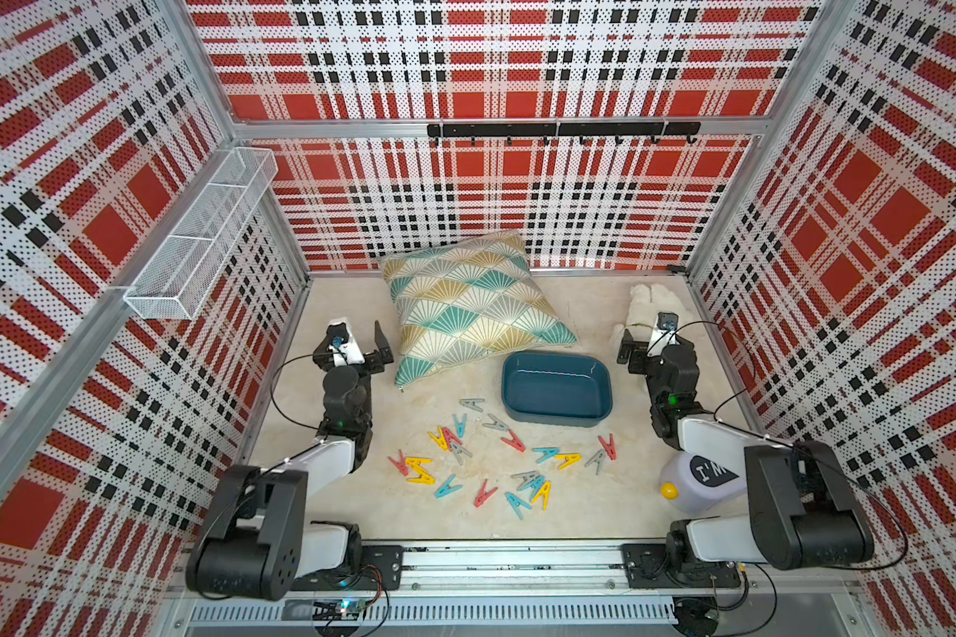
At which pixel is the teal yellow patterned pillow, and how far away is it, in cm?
(464, 301), 95.9 cm
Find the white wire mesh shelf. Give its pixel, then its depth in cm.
(201, 242), 76.6 cm
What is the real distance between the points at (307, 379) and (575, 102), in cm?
90.5
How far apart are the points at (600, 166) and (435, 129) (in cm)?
42.0
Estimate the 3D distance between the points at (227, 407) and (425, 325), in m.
0.48
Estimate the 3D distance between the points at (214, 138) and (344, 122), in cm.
27.5
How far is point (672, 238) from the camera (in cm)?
120.1
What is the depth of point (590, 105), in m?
0.90
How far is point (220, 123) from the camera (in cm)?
88.5
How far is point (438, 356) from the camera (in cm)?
92.2
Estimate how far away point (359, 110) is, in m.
0.90
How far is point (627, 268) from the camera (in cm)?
127.5
